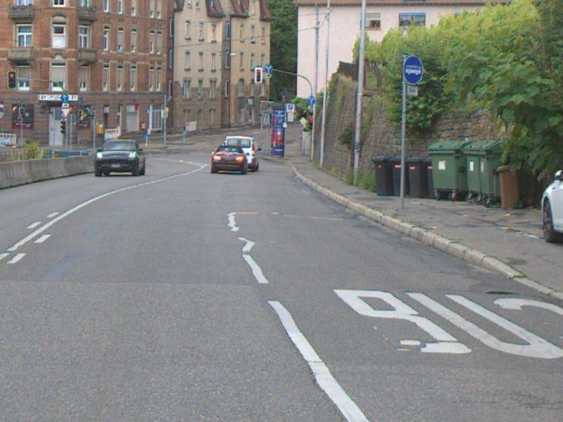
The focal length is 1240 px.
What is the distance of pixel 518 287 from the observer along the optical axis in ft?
46.9

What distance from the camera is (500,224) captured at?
21853mm

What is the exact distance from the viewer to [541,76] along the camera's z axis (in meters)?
23.6

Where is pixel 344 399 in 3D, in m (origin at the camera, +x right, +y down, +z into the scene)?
(0.36, 1.03, 7.26)

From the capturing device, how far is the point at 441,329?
1047cm

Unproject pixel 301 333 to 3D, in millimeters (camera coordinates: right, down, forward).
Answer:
(154, 916, 9846)

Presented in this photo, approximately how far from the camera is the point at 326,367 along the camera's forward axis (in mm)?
8552

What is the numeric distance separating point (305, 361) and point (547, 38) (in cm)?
1757

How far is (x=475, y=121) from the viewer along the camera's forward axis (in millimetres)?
33088

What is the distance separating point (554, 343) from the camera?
996cm

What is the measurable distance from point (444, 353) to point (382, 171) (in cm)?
2565

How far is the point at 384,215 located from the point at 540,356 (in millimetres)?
16972

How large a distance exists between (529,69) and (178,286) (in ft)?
46.3

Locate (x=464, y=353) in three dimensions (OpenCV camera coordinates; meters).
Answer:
(1.31, 0.97, 9.18)

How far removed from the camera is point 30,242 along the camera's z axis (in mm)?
17812

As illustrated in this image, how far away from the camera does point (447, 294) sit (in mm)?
13031
